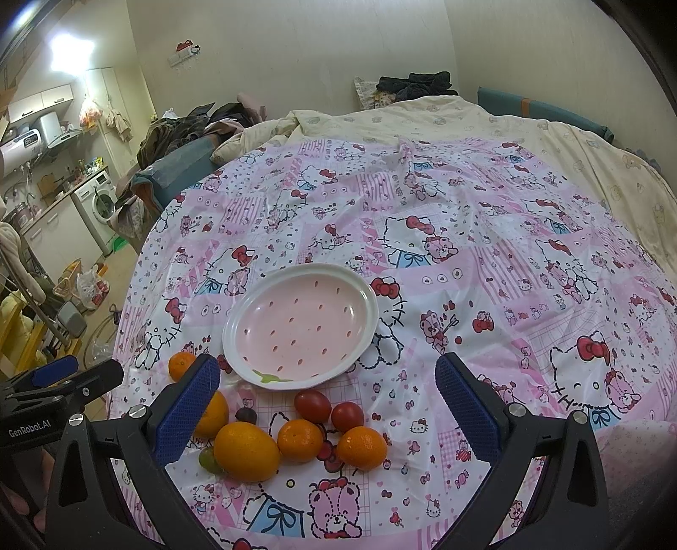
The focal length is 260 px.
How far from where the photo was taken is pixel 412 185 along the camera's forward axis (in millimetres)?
484

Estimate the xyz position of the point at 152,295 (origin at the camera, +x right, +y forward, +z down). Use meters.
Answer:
(-0.336, 0.420, 0.025)

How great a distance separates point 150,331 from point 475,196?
0.64 m

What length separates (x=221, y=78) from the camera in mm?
1156

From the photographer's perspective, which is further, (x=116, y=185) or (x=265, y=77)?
(x=265, y=77)

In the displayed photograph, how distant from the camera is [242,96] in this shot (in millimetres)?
1166

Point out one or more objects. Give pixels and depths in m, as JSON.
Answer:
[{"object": "cream quilt", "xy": [423, 114], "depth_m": 0.994}, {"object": "pink strawberry-patterned plate", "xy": [301, 328], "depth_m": 0.335}]

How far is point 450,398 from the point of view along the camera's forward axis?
0.298 feet

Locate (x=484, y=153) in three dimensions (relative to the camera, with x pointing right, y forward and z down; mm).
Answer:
(469, 610, -385)

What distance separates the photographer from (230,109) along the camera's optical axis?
1.11 meters

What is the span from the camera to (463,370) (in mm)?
88

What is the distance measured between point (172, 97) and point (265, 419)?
1892 millimetres

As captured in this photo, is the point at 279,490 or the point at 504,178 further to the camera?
the point at 504,178

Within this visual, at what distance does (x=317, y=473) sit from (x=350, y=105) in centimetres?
176.7

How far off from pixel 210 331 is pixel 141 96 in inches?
149.18

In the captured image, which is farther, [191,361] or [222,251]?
[222,251]

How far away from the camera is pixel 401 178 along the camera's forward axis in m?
0.53

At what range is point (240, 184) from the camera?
647 millimetres
